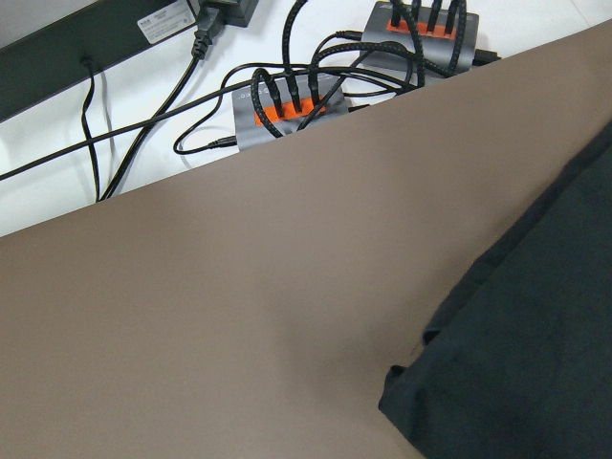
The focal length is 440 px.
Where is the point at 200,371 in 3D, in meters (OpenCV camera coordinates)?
(-0.064, 0.084, 0.269)

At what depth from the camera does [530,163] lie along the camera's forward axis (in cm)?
28.6

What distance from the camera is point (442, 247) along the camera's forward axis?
0.276m

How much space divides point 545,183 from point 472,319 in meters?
0.102

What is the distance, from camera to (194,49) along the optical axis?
43.3cm

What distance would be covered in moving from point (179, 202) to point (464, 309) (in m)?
0.198

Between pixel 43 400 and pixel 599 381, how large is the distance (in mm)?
324

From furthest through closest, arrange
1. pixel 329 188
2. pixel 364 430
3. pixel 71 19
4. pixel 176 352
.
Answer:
1. pixel 71 19
2. pixel 329 188
3. pixel 176 352
4. pixel 364 430

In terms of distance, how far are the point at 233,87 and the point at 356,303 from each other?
21.3 centimetres

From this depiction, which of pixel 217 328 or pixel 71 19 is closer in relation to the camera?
pixel 217 328

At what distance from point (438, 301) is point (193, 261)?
157 mm

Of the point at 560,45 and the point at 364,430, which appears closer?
the point at 364,430

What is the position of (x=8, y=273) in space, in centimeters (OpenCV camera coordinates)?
(-20.7, 2.8, 30.8)

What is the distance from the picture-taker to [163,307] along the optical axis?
0.286 m

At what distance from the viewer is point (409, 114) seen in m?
0.310

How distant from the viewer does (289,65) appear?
13.40 inches

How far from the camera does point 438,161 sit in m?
0.295

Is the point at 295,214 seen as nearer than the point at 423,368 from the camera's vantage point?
No

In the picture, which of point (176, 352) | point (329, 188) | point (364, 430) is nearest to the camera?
point (364, 430)

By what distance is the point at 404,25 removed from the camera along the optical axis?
38.9 cm

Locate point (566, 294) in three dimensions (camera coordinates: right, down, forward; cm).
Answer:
(14.8, 3.5, 25.3)

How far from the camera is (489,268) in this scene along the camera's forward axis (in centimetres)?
26.9

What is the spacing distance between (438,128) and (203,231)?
0.174 m
